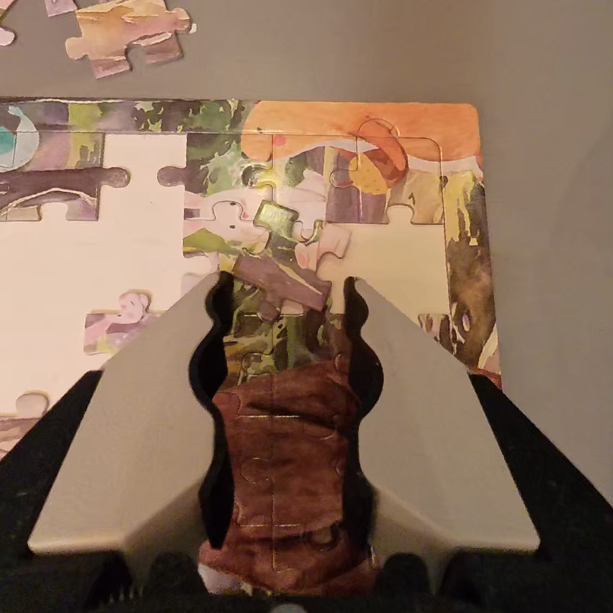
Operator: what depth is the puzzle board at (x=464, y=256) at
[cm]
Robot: 16.4 cm
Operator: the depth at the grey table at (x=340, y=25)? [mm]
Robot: 184 mm
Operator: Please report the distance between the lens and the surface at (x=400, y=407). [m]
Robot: 0.086 m
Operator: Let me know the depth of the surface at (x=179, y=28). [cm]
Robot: 18.0 cm
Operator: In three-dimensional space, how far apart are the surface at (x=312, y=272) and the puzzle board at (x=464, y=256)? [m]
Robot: 0.056 m
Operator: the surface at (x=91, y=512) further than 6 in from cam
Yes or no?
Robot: No
